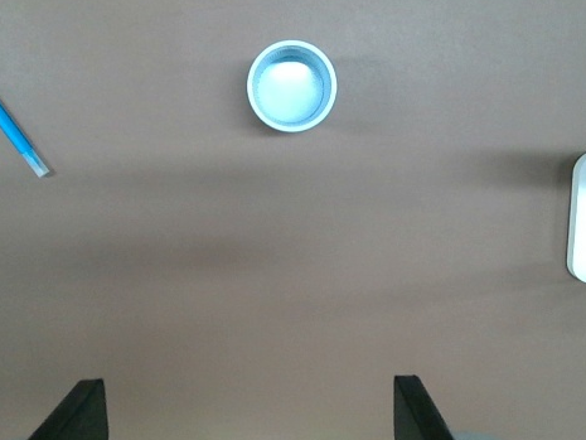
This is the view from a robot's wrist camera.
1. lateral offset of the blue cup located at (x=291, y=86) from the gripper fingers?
Right: 25 mm
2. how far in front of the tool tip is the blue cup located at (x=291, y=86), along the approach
420 mm
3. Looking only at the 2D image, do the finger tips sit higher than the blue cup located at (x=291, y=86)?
No
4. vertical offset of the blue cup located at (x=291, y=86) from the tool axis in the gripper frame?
Up: 152 mm
